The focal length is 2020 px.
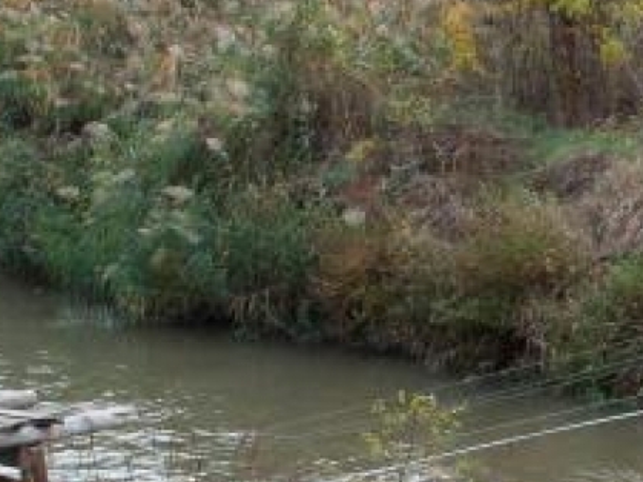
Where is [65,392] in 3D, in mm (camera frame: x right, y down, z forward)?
(-2729, 1609, 21459)

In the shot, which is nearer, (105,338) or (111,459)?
(111,459)

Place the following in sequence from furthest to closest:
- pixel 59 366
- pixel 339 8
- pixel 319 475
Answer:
pixel 339 8 → pixel 59 366 → pixel 319 475

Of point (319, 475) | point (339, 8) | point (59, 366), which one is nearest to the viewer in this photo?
point (319, 475)

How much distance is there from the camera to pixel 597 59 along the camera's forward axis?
2636 cm

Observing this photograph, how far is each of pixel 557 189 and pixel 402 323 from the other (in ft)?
9.31

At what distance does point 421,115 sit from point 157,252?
3.82 metres

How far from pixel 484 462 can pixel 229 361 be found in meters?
5.15

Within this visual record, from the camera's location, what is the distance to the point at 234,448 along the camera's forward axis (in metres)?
19.2

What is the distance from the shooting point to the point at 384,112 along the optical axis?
1005 inches

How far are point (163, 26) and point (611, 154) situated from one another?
8241 mm

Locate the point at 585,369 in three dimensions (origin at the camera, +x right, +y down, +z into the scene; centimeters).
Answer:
(274, 133, 2096)

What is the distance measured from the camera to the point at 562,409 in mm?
20738

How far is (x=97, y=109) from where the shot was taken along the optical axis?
28.3 meters

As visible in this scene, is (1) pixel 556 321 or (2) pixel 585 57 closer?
(1) pixel 556 321

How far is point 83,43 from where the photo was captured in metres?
29.8

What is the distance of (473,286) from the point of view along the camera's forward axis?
2204 cm

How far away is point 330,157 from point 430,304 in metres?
3.69

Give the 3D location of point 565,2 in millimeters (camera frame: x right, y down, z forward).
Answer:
(3081, -3012, 25642)

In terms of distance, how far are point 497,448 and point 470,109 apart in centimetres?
794

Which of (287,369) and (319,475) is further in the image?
(287,369)

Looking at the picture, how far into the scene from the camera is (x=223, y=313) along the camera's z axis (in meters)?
24.6

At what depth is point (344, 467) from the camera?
18.4 metres
